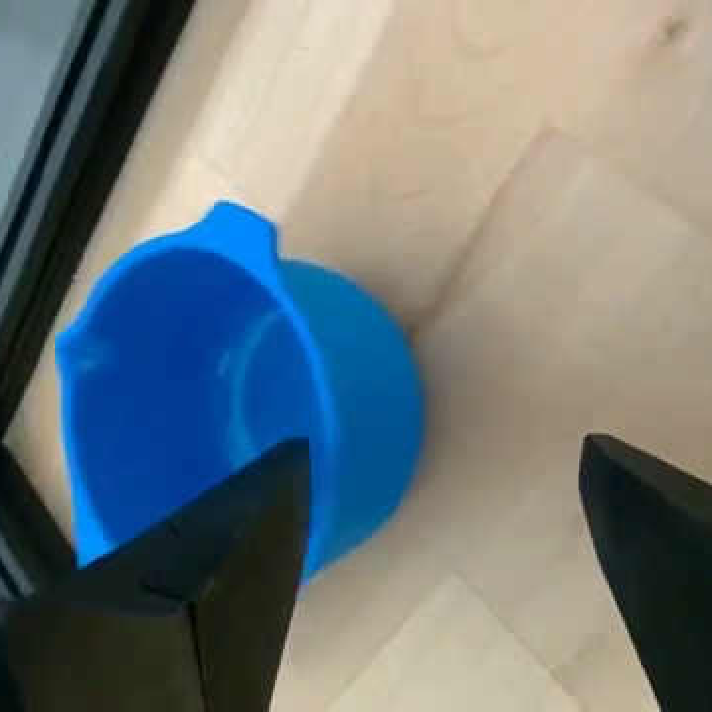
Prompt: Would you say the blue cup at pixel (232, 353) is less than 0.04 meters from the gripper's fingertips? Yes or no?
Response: no

